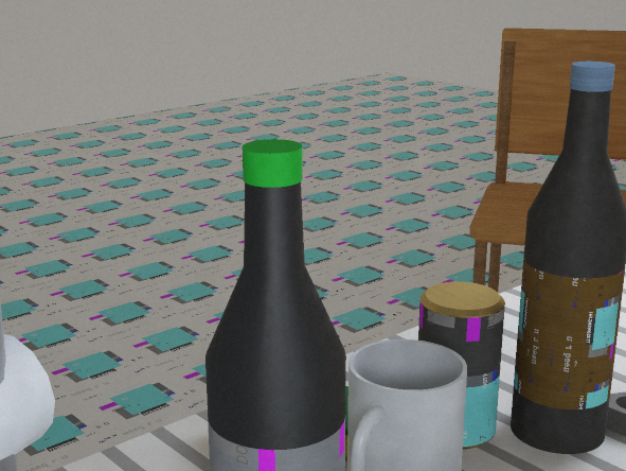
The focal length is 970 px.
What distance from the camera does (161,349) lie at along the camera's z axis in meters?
2.656

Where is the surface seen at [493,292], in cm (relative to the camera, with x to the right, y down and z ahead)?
(14.3, 4.5, 77.5)

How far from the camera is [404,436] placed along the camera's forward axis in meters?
0.677

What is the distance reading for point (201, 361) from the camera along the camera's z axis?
8.492ft

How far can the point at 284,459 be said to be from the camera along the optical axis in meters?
0.501

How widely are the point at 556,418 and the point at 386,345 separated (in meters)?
0.151

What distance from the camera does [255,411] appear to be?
0.493 metres

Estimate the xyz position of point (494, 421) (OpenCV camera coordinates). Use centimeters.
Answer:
(14.6, 15.0, 78.7)

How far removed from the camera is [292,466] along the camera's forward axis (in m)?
0.503

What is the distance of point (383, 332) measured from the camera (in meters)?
2.763

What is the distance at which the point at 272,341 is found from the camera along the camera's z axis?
48.9 cm

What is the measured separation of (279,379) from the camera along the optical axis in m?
0.488

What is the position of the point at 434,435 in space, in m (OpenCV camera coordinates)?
(0.085, 0.140, 0.680)
